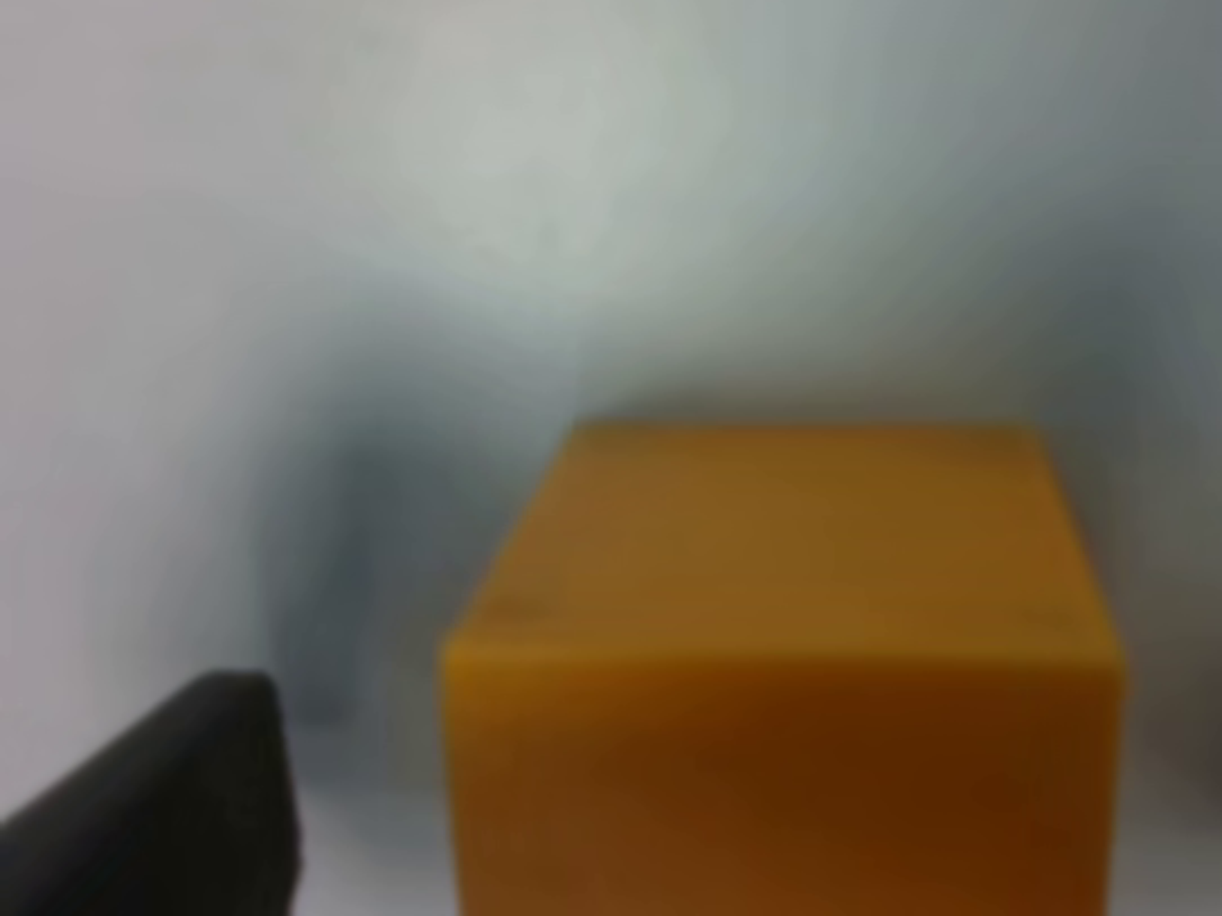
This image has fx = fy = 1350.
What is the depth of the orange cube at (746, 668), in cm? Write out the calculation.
True span ≈ 4.1 cm
Endpoints: (442, 668), (1124, 668)
Apparent span = 1124 - 442 = 682 px
Depth = focal length * true span / apparent span = 1350 * 4.1 / 682 = 8.1 cm
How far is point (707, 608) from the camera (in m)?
0.088
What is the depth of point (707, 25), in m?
0.109
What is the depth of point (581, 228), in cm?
11.5
